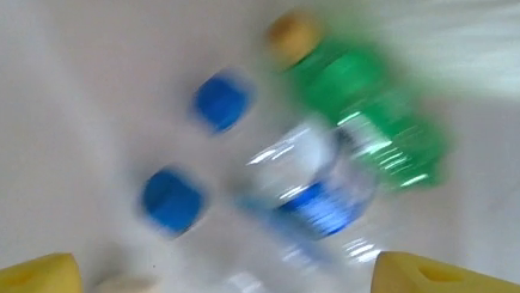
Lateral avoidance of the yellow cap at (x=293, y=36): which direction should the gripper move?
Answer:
left
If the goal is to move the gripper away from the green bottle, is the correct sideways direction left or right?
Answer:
left
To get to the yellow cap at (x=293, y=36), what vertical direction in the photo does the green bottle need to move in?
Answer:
up
